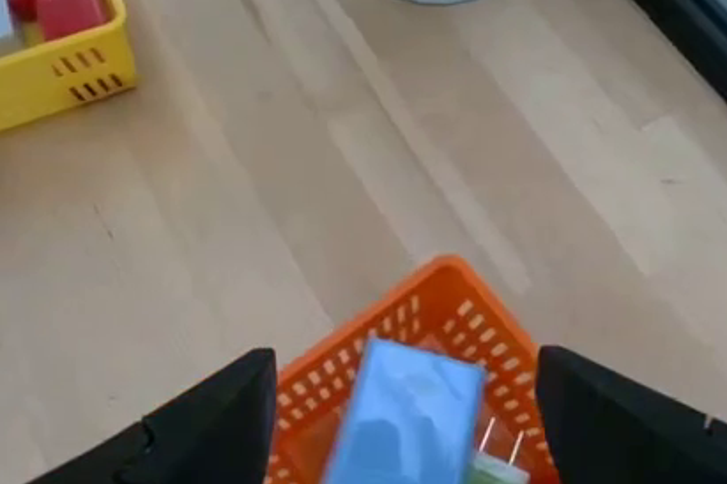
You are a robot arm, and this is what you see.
- Quick one: depth of the pale blue charger at pixel column 402, row 433? (in cm) Digits only.
= 19.6
- how far is the pale blue charger at pixel column 402, row 433 off the gripper line vertically in the hand cam
(in cm) Digits only. Count down as positive.
= 6.4
